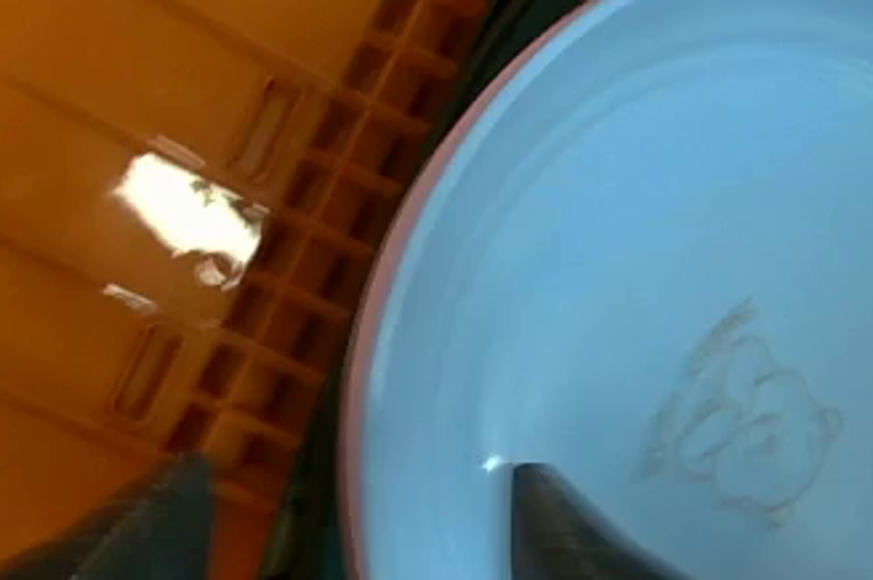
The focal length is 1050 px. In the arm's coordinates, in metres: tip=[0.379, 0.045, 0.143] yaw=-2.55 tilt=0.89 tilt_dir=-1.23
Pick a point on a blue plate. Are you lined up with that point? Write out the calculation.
Blue plate: pixel (813, 357)
Where the gripper would land, going straight down: (251, 422)
Offset right in the picture ~ 0.117 m
Offset up in the picture ~ 0.015 m
Picture right, in the arm's axes = (cos(yaw), sin(yaw)) = (cos(-2.55), sin(-2.55)) = (-0.830, -0.558)
Picture up, in the arm's axes = (-sin(yaw), cos(yaw)) = (0.558, -0.830)
Move = offset right * picture right + offset up * picture up = 0.117 * (-0.830, -0.558) + 0.015 * (0.558, -0.830) = (-0.089, -0.078) m
New position = tip + move = (0.379, 0.045) + (-0.089, -0.078) = (0.290, -0.033) m
Length of the move = sqrt((-0.089)**2 + (-0.078)**2) = 0.118 m
Lined up (within 0.02 m)? 0.118 >= 0.02, so no
